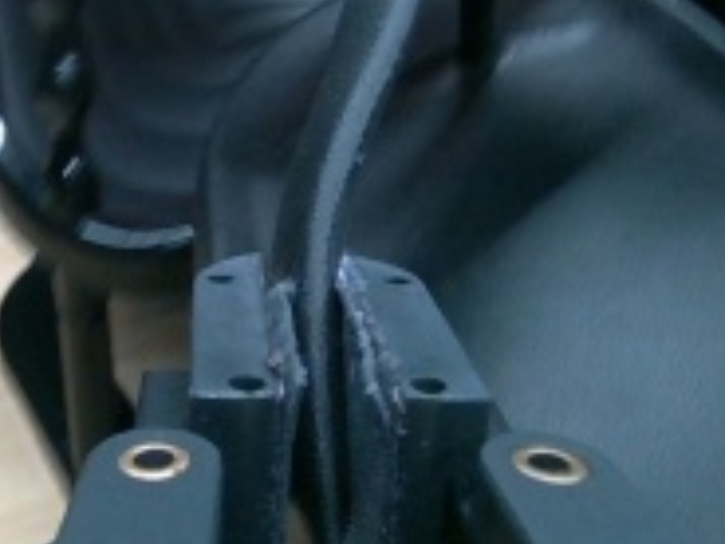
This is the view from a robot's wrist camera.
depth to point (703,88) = 9 inches
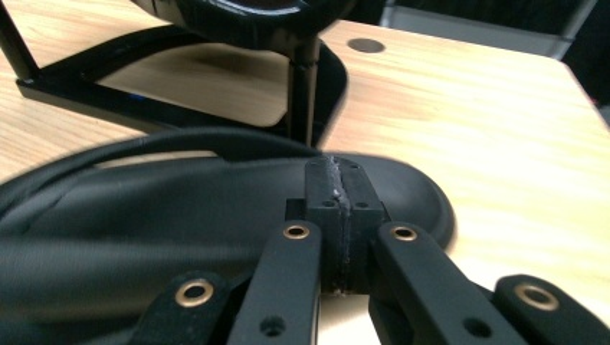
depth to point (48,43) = 14 inches
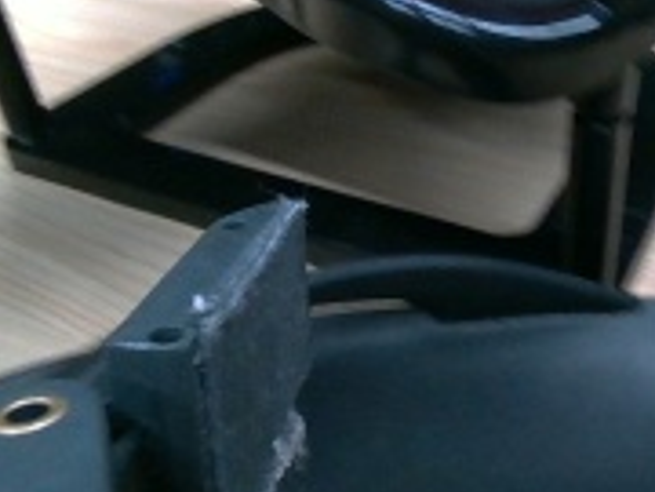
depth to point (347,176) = 13 inches
